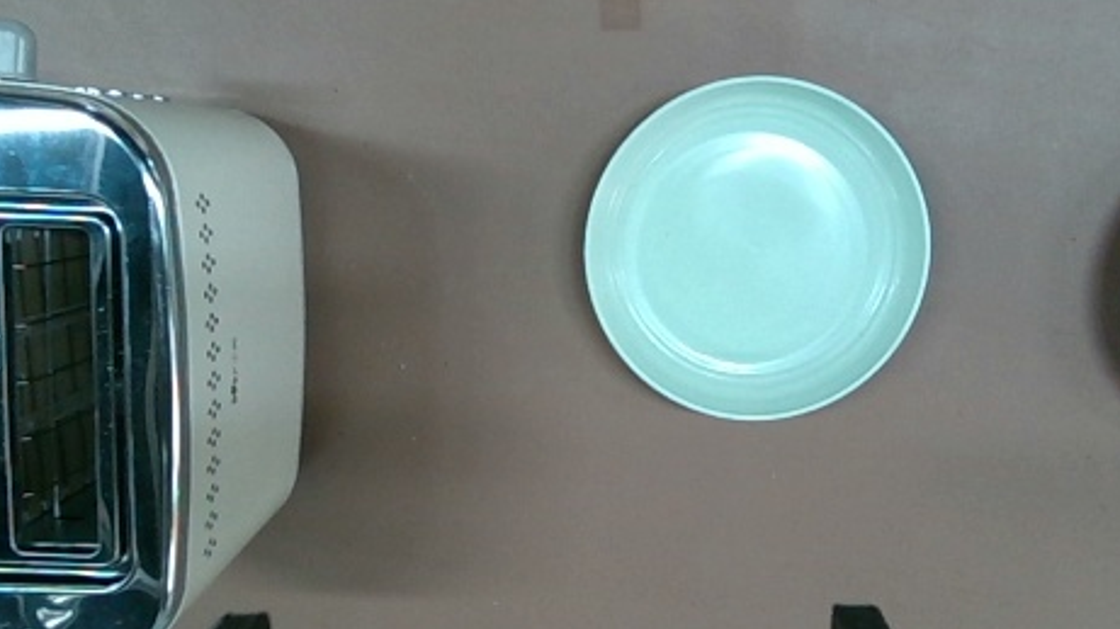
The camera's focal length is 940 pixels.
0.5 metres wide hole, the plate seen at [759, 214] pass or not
Yep
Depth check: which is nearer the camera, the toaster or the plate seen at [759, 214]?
toaster
